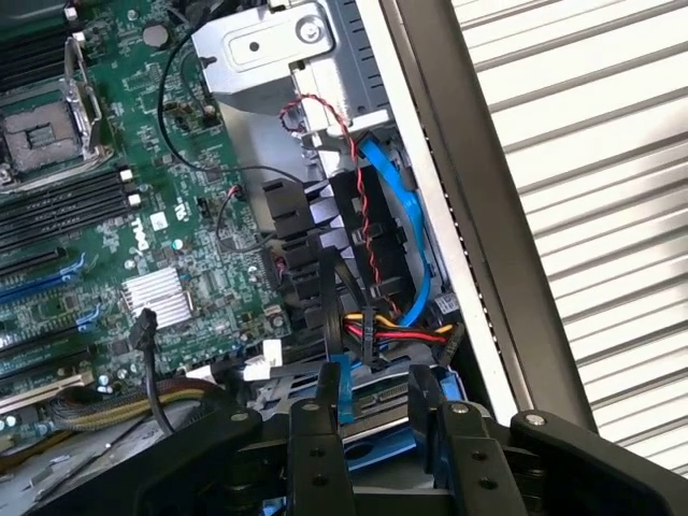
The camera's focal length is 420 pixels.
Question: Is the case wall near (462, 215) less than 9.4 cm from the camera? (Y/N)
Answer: N

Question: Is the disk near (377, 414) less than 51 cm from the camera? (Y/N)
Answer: Y

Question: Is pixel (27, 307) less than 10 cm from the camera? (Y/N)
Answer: N

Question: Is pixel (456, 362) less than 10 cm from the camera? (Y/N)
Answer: N

